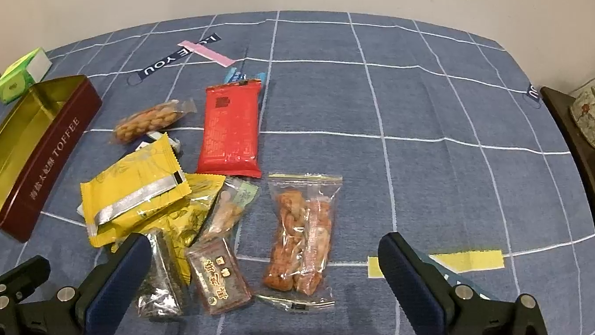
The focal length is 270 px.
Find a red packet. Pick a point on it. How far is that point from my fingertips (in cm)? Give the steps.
Where the fingertips would meet: pixel (267, 231), depth ≈ 12.9 cm
Red packet: pixel (230, 136), depth ≈ 24.7 cm
Ahead = object depth - fingertip depth = 24.7 - 12.9 = 11.8 cm
Right of the fingertips ≈ -3.3 cm
Down from the fingertips ≈ -5.5 cm
Distance = √(ahead² + right² + down²) = √(11.8² + (-3.3)² + (-5.5)²) = 13.4 cm
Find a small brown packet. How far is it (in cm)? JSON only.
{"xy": [223, 287], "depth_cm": 16.0}
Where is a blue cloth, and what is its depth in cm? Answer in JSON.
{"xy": [468, 165], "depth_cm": 21.7}
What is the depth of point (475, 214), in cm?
18.6
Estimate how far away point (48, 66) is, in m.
0.459
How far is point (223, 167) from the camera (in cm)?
23.6
